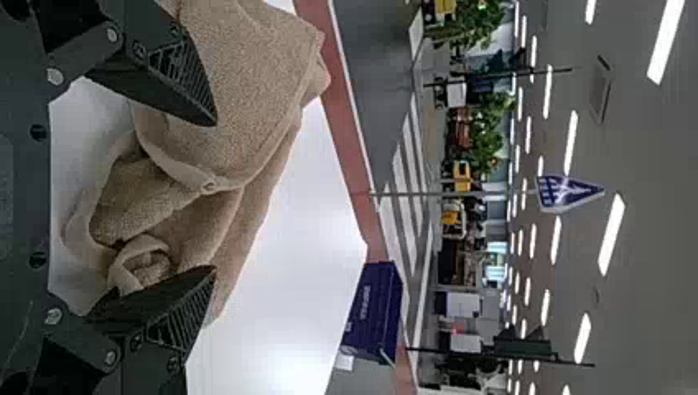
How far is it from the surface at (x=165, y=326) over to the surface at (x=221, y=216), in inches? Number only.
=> 4.9
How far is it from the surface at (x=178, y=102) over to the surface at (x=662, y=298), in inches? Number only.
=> 180.7
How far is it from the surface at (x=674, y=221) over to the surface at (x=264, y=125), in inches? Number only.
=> 166.1
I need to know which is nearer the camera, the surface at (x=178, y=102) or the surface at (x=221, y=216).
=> surface at (x=178, y=102)
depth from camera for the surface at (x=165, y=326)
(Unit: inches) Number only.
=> 5.7
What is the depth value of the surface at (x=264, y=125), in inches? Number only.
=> 9.6
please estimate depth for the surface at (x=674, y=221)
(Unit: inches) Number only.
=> 125.8
